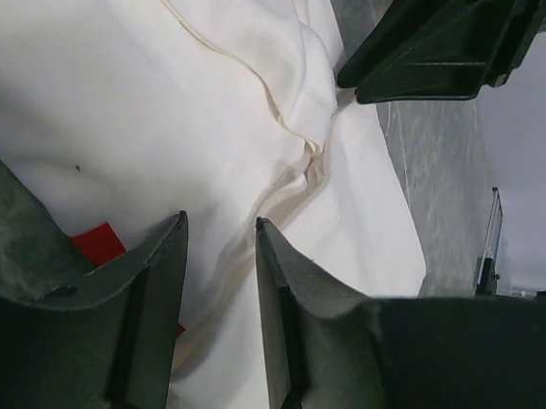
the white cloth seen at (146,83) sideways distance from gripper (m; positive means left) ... 0.03
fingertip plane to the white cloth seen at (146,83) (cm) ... 4
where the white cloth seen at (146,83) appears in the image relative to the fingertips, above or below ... above
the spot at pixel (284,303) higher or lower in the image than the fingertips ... lower
